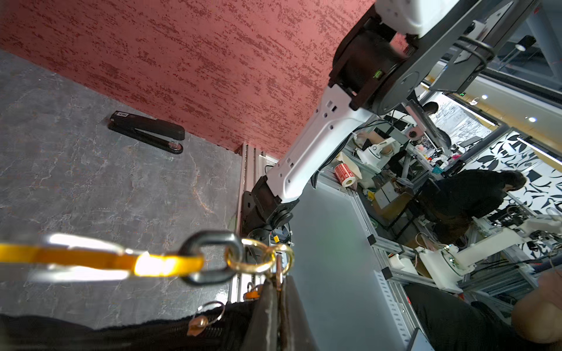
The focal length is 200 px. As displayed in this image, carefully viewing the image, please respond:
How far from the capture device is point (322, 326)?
0.403m

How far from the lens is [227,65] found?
0.529 metres

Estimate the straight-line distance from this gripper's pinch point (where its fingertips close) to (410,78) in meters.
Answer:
0.245

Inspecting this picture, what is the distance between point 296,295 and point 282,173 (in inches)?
10.11

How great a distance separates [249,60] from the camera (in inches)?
20.74

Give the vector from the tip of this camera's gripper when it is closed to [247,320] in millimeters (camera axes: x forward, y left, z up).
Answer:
(20, 18, -30)

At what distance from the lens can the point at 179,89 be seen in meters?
0.557

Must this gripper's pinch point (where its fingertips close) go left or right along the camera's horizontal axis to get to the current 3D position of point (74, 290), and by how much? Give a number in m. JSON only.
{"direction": "left", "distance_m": 0.263}

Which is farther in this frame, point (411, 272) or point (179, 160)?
point (411, 272)

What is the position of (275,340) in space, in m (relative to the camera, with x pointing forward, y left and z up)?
(0.061, 0.001, -0.048)

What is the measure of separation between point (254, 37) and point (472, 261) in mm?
988

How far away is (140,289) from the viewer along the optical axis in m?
0.288

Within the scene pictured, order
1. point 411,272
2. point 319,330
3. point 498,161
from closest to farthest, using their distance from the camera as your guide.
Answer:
point 319,330, point 411,272, point 498,161

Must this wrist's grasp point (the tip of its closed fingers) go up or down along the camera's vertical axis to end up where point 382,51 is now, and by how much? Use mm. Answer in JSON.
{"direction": "up", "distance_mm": 183}

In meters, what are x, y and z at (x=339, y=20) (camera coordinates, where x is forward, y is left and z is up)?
(0.489, -0.151, 0.358)

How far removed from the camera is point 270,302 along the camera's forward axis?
2.94 inches

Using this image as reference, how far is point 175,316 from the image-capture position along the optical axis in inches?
11.42

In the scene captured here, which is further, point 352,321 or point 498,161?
point 498,161

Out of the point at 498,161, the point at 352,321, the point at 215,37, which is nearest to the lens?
the point at 352,321

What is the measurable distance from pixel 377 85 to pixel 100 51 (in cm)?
63.9

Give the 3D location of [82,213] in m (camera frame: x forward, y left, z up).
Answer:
(0.311, 0.309, -0.058)

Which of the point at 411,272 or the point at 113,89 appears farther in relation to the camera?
the point at 411,272

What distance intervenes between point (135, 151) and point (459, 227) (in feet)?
9.651

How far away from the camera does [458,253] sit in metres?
0.725

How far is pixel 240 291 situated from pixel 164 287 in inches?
5.00

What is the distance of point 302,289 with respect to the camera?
1.423 ft

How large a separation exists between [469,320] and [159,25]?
1193 mm
